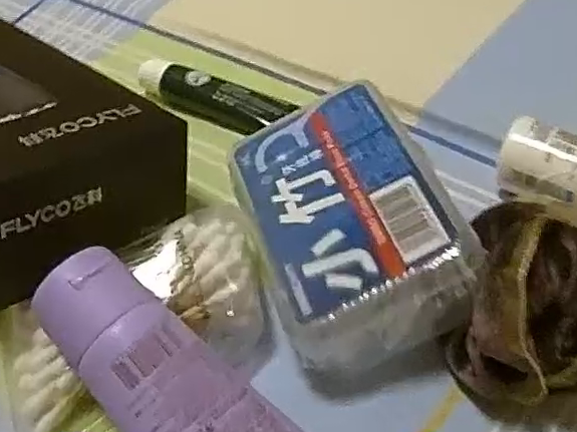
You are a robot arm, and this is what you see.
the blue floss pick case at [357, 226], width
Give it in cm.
Roughly 5.4 cm.
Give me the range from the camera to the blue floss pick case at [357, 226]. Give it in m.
Around 0.205 m.
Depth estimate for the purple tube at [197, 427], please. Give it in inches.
I'd estimate 7.2 in.
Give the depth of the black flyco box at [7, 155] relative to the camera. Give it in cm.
About 20.6 cm.
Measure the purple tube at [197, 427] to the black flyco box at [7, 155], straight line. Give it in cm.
Straight line: 9.4 cm.
